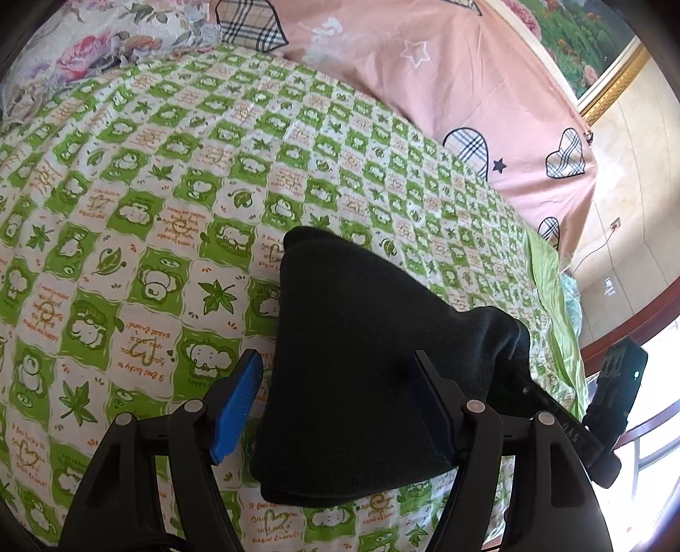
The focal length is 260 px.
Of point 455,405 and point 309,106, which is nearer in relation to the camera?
point 455,405

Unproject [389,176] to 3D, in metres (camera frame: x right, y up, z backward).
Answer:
(0.080, 0.162, -0.363)

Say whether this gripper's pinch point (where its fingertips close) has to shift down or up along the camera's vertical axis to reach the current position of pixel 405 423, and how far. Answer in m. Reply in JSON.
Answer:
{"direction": "down", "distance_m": 0.033}

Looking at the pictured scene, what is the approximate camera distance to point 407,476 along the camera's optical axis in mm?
100

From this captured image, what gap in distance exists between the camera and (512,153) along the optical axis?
491 mm

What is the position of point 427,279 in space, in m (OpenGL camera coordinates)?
(0.105, 0.005, -0.286)

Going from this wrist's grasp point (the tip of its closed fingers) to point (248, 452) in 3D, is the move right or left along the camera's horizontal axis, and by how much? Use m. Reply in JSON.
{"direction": "left", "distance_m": 0.049}

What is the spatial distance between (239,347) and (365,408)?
0.284 feet

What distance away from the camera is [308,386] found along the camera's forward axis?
0.372ft

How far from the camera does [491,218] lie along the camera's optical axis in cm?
48.7

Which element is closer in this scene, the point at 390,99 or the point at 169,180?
the point at 169,180

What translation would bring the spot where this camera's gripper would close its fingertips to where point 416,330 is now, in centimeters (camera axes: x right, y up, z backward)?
(4.5, 0.9, -0.9)

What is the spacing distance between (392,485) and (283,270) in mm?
132

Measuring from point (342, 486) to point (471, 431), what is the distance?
0.217 feet

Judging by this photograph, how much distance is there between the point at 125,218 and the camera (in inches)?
5.66

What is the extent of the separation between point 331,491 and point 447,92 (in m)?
0.609

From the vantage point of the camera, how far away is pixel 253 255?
19.1cm

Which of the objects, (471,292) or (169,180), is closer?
(169,180)

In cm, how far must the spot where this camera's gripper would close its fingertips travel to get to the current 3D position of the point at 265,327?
6.0

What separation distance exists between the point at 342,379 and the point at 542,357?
1.550 ft

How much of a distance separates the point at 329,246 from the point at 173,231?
11.8 centimetres

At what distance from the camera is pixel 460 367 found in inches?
5.37

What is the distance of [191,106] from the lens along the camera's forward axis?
21.9 cm

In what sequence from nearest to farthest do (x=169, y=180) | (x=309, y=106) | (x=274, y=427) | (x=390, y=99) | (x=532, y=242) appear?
(x=274, y=427) < (x=169, y=180) < (x=309, y=106) < (x=390, y=99) < (x=532, y=242)

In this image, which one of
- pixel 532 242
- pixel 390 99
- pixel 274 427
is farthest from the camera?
pixel 532 242

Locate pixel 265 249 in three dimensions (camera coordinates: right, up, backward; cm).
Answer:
(-5.5, 2.7, -19.9)

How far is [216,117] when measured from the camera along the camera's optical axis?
231 mm
